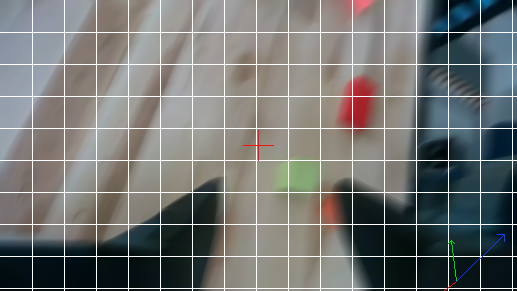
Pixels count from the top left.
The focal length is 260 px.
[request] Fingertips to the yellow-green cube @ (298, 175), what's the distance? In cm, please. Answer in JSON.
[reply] {"estimate_cm": 15.1}
